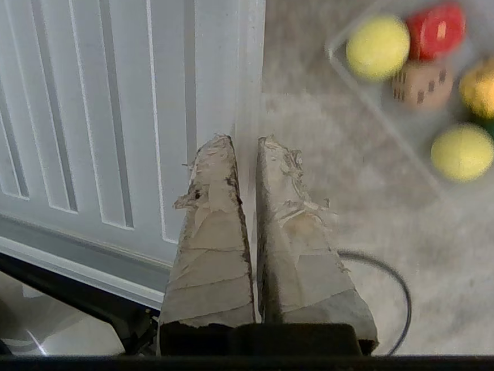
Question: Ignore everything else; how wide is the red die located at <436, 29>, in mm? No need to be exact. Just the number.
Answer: 56

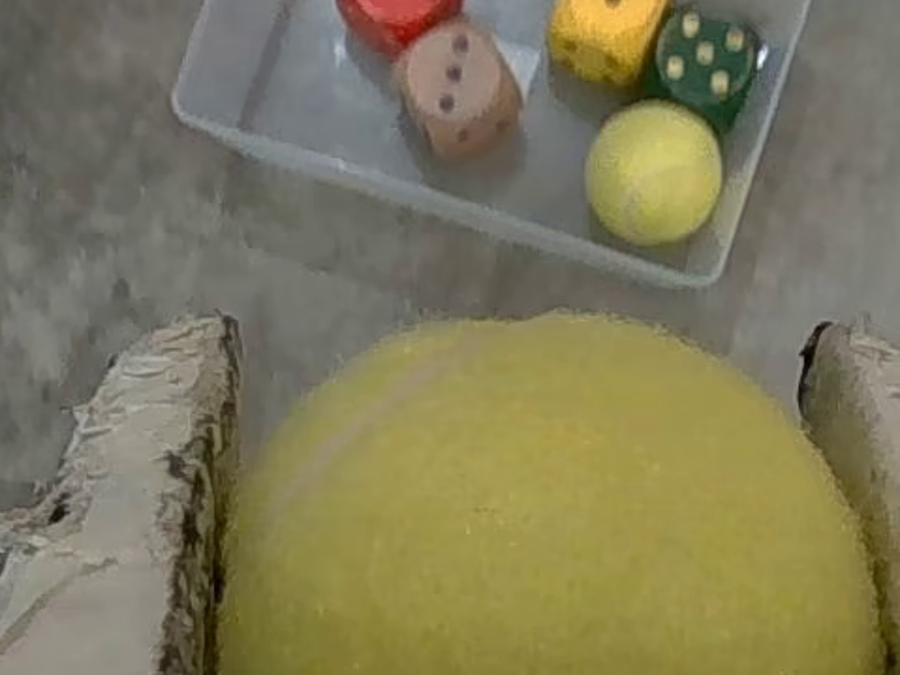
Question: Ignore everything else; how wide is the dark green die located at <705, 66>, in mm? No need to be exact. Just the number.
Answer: 49

